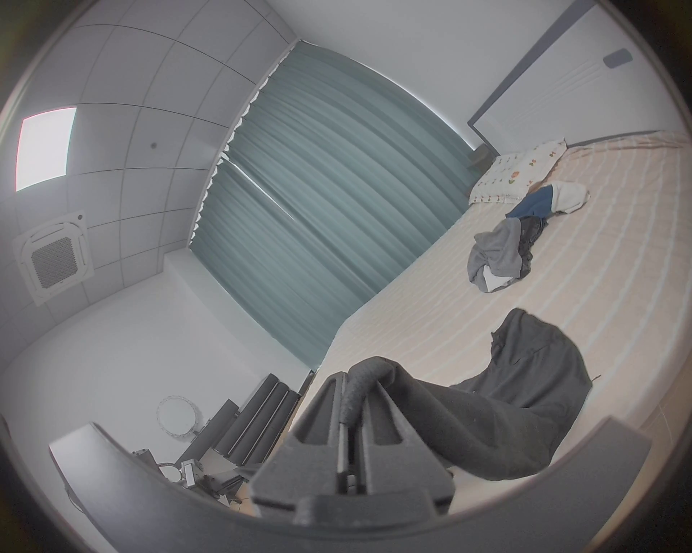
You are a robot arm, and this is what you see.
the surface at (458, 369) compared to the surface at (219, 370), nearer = surface at (458, 369)
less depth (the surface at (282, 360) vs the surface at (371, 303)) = surface at (371, 303)
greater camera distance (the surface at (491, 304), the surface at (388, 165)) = surface at (388, 165)
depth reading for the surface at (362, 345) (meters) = 1.03
